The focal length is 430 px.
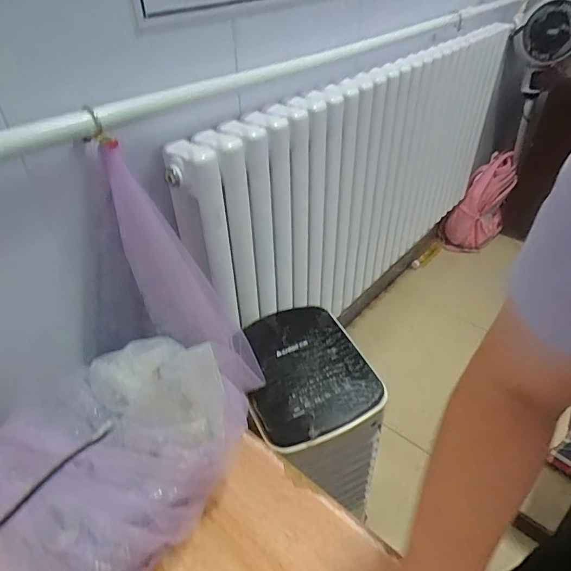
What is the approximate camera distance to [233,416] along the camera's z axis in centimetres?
55.4

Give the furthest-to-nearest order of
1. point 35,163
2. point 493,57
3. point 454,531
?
point 493,57
point 35,163
point 454,531

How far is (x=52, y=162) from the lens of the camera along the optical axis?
56.2 centimetres

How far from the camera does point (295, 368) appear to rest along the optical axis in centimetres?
77.9

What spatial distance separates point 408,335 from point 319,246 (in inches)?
36.39

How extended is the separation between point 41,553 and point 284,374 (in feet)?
1.47

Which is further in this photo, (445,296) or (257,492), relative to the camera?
(445,296)

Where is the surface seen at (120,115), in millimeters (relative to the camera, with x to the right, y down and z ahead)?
(-234, -241, 608)

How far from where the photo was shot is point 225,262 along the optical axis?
86.9cm

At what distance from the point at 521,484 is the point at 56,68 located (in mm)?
787

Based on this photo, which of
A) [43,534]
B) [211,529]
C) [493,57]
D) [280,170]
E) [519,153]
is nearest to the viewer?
[43,534]

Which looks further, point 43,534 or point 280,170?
point 280,170

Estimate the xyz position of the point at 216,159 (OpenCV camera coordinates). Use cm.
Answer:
(-11.2, -20.5, 69.9)

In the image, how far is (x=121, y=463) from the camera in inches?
16.52

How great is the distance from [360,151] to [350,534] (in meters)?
0.87

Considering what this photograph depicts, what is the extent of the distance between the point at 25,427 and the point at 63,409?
44 millimetres

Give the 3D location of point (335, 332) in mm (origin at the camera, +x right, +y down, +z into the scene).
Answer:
(99, 94, 845)

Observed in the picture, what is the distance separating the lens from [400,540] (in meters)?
1.08

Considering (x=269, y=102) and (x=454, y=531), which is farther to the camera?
(x=269, y=102)

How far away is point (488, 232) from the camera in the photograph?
2122mm

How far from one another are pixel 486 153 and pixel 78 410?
209.5 cm

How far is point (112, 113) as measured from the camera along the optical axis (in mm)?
599

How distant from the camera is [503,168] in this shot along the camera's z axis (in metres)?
1.92
